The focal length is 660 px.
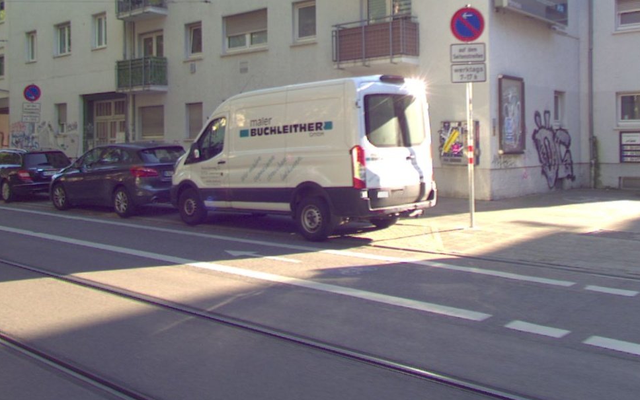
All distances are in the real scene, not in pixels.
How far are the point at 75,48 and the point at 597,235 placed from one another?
76.7 feet

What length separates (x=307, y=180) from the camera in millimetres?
10402

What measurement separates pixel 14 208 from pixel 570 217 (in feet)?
45.5

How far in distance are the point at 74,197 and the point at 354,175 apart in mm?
8543

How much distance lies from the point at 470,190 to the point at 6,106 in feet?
84.8

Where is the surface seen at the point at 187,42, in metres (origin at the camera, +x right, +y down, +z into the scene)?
(-4.71, -5.41, 22.94)

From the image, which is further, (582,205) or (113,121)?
(113,121)

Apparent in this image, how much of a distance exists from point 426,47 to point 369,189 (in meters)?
7.62

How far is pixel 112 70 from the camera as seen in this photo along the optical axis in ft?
84.2

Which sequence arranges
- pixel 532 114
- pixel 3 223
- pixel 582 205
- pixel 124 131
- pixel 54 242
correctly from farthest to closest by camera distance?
pixel 124 131
pixel 532 114
pixel 582 205
pixel 3 223
pixel 54 242

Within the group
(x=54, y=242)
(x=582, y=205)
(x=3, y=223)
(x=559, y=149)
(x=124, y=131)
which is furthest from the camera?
(x=124, y=131)

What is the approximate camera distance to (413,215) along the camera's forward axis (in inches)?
406

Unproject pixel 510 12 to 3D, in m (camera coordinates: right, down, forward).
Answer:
(4.74, -4.51, 16.04)

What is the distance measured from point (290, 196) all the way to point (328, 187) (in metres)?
0.83

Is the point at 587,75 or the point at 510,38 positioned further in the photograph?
the point at 587,75

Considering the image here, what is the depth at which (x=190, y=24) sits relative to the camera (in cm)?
2252

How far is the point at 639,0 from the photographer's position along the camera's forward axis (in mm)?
18474

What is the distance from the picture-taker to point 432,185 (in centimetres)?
1102

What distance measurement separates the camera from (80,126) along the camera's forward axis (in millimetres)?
27748

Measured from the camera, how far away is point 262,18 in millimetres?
20392

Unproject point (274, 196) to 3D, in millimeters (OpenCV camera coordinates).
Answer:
(-763, -63, 10984)

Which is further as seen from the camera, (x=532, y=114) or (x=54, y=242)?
(x=532, y=114)

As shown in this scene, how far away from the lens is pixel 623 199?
16.8 m
